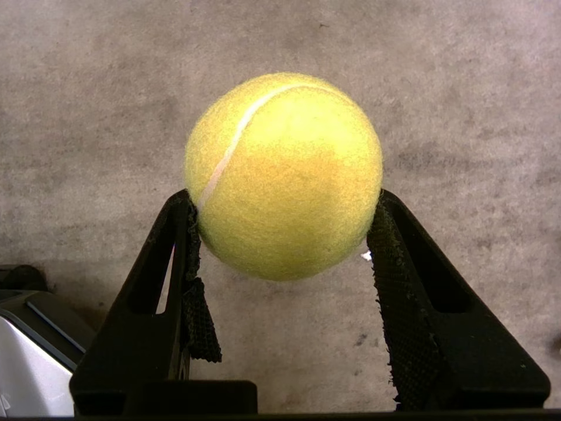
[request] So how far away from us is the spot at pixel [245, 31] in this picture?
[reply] Close to 546 millimetres.
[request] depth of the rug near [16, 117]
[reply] Somewhere near 518 millimetres.
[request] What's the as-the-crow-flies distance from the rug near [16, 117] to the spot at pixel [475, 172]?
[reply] Just about 679 millimetres.
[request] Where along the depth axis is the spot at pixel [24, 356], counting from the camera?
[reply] Depth: 293 millimetres.
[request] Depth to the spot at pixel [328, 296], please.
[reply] It's about 568 millimetres away.
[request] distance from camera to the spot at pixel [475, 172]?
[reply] That's 584 millimetres.
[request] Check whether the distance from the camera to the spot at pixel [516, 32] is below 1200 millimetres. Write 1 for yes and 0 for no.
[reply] 1
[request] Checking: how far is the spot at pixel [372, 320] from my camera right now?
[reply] The depth is 573 millimetres.
